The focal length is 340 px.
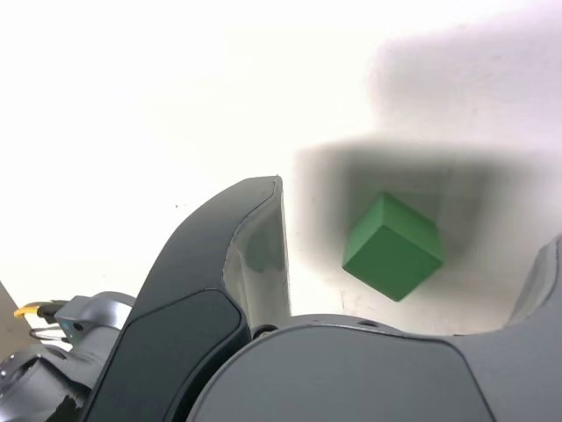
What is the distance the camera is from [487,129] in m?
0.180

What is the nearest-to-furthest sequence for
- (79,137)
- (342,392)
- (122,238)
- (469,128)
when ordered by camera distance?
(342,392)
(469,128)
(79,137)
(122,238)

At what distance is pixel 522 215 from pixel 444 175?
5.1cm

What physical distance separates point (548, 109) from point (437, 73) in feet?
0.185

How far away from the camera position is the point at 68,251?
32.8 centimetres

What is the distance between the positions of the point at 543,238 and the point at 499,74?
0.101m

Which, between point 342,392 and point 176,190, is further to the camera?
point 176,190

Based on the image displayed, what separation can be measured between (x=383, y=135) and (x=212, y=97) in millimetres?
106

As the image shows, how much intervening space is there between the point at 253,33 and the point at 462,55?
10.8 cm

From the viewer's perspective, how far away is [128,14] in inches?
7.89

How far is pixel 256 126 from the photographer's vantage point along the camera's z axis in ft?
0.700

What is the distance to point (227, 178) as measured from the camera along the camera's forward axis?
0.780 feet

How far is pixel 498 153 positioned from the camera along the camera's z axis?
184 mm

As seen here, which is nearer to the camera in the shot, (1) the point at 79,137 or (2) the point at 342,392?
(2) the point at 342,392

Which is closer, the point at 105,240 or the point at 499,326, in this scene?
the point at 499,326

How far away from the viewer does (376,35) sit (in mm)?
172

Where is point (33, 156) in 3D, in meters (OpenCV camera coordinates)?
(-0.200, -0.045, 0.278)

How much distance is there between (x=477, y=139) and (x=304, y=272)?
144 mm

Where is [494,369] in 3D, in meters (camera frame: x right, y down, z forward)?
(0.033, 0.024, 0.052)

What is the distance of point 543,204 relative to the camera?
0.190 metres

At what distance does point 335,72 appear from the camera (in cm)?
18.6

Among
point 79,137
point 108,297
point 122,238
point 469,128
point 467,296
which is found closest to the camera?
point 469,128

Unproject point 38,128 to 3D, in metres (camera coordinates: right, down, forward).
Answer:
(-0.186, -0.064, 0.262)
